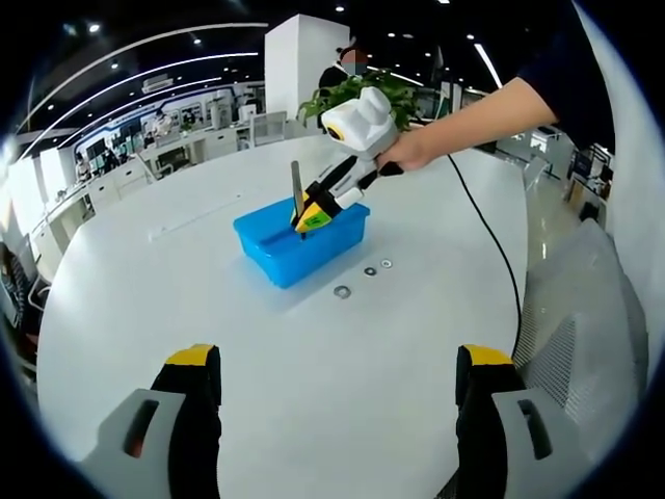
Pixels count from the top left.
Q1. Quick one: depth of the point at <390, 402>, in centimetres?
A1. 15.1 cm

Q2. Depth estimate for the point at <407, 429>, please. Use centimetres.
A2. 12.9 cm

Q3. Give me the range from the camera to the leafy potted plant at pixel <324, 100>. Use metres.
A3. 0.608 m

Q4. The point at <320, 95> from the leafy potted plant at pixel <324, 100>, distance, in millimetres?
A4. 94 mm

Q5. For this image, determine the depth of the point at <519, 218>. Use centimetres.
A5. 43.1 cm

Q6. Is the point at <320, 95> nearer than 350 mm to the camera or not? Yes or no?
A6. no

